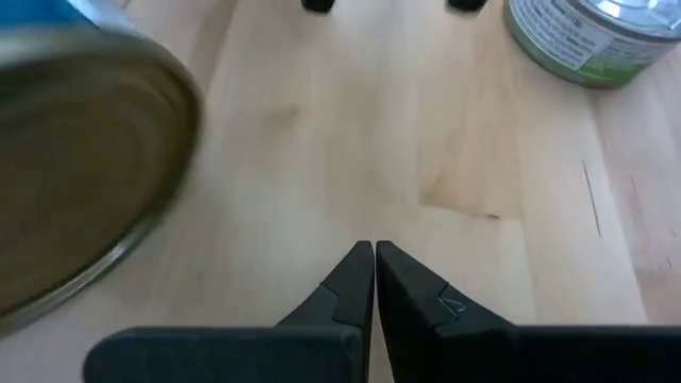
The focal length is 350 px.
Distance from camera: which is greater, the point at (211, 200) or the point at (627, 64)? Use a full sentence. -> Ranking the point at (211, 200) and the point at (627, 64) by depth, the farther comes out as the point at (627, 64).
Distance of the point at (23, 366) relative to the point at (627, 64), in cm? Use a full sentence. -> The real-world distance between the point at (627, 64) and the point at (23, 366) is approximately 25.6 cm.
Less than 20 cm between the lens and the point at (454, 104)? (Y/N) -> Y.
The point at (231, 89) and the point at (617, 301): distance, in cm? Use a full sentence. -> Measured in 3D, the distance from the point at (231, 89) to the point at (617, 301) is 17.2 cm.
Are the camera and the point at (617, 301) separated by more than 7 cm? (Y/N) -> Y.
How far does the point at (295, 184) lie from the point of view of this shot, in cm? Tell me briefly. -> The point at (295, 184) sits 12.8 cm from the camera.
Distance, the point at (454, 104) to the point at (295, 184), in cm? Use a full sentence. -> distance from the point at (454, 104) to the point at (295, 184) is roughly 8.4 cm
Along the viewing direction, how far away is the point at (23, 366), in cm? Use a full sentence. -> From the viewpoint of this photo, the point at (23, 366) is 9.3 cm away.
